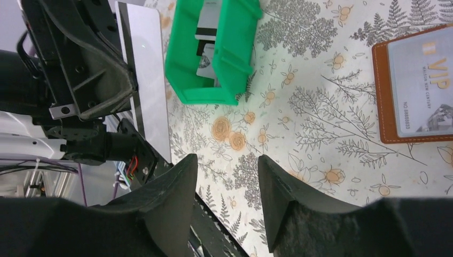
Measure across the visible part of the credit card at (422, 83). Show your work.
Real span: about 9.4 cm
Endpoints: (419, 34), (426, 135)
Apparent span = sqrt((426 - 419)^2 + (135 - 34)^2) = 101 px
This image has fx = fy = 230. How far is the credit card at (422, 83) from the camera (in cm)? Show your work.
Depth = focal length * real span / apparent span = 230 * 9.4 / 101 = 21.4 cm
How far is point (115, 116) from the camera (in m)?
0.595
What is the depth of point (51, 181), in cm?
96.8
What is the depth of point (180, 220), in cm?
9.8
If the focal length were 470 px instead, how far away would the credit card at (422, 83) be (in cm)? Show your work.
Depth = focal length * real span / apparent span = 470 * 9.4 / 101 = 43.7 cm
